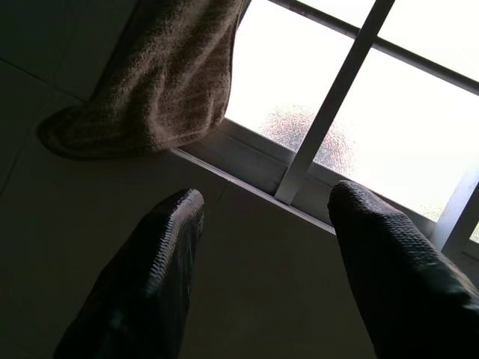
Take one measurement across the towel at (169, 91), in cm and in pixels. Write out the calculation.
Actual size ≈ 12.1 cm
Edges: (115, 48), (214, 127)
Size in pixels = √((214 - 115)² + (127 - 48)²) = 127 px
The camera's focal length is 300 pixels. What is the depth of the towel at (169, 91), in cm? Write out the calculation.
Depth = focal length · actual size / size in pixels = 300 · 12.1 / 127 = 28.6 cm
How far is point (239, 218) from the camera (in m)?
0.270
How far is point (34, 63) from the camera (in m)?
0.288
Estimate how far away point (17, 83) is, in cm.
29.0
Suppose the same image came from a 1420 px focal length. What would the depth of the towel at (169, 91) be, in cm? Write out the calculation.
Depth = focal length · actual size / size in pixels = 1420 · 12.1 / 127 = 135.3 cm
